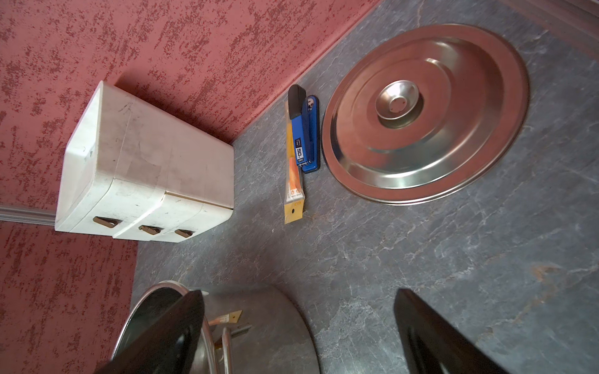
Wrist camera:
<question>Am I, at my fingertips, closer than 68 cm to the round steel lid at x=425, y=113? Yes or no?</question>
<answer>yes</answer>
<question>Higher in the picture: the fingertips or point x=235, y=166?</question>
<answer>point x=235, y=166</answer>
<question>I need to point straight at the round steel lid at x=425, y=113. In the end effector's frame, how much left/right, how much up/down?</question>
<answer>17.0 cm to the right, then 4.0 cm up</answer>
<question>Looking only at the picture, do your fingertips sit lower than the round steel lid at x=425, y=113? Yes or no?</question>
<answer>yes</answer>
